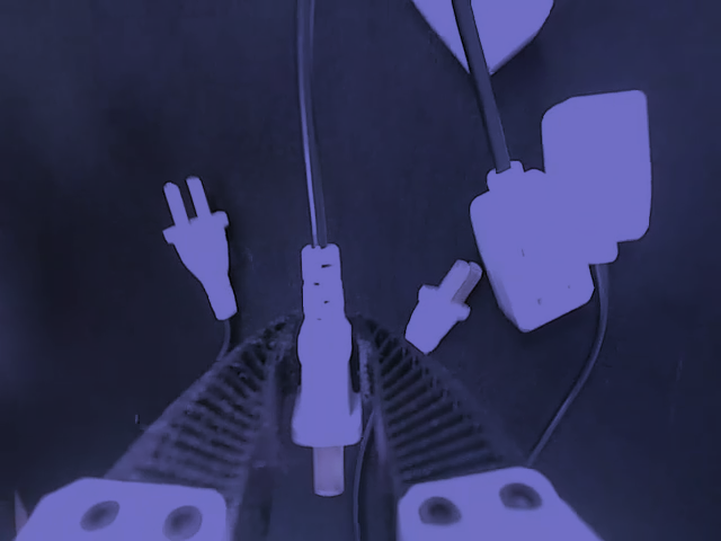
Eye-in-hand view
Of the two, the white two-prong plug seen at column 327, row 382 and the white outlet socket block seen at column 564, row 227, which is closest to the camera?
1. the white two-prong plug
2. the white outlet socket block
1.
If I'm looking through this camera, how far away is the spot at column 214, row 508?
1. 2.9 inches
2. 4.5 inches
1.
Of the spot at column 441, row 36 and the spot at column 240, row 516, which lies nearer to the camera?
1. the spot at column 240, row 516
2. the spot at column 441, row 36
1.
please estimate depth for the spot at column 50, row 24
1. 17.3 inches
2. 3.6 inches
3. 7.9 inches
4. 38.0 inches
3.
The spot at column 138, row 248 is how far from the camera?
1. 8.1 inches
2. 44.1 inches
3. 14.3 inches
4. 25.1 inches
1.
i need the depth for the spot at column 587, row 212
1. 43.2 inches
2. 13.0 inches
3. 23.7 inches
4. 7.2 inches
4.
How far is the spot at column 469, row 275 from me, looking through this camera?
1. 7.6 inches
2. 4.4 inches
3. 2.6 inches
1.
